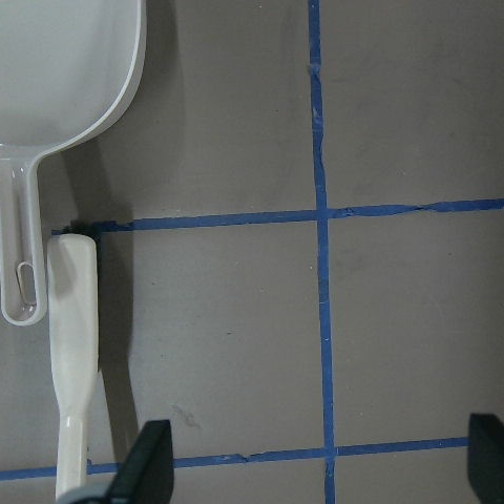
1. Is the handle at (16, 183) still farther away than 460 mm along the line the tool tip is pointing?
1) Yes
2) No
2) No
2. distance left right from fingers to the handle at (16, 183)?
1) right by 216 mm
2) left by 216 mm
2) left by 216 mm
3. For pointing straight at the handle at (16, 183), is the needed shift up or down in the camera frame?
1) down
2) up
2) up
